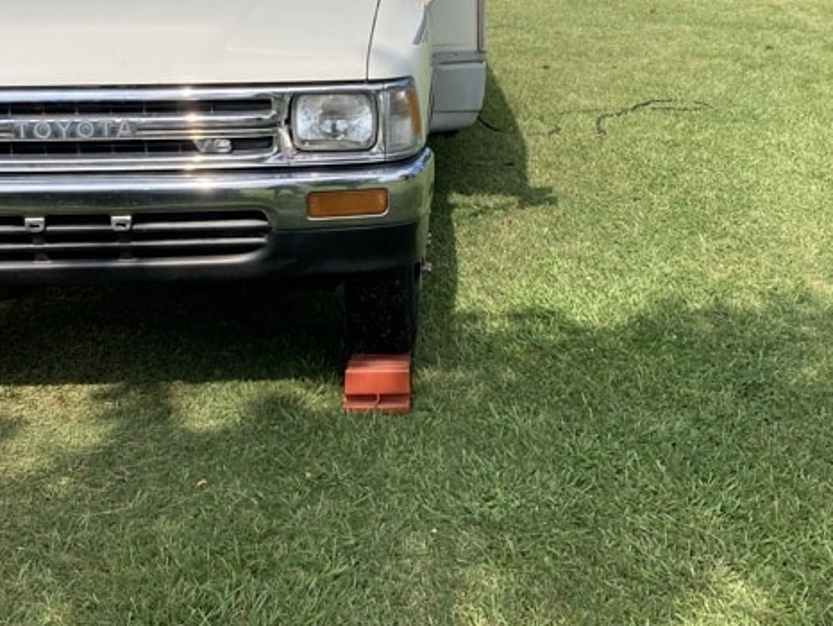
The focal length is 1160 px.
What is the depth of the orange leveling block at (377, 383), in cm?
378.9
